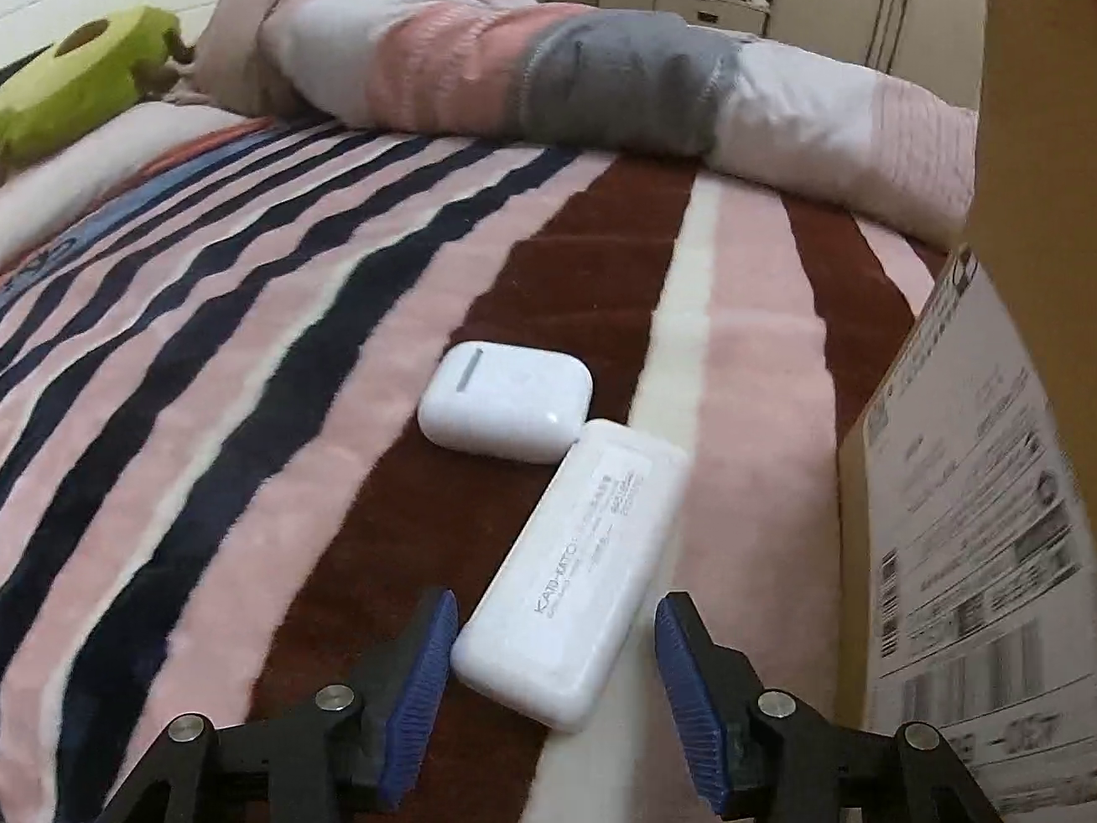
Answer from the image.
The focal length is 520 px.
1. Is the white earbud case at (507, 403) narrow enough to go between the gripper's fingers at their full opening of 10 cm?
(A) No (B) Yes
B
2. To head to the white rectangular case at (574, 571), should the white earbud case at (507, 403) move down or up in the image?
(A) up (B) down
B
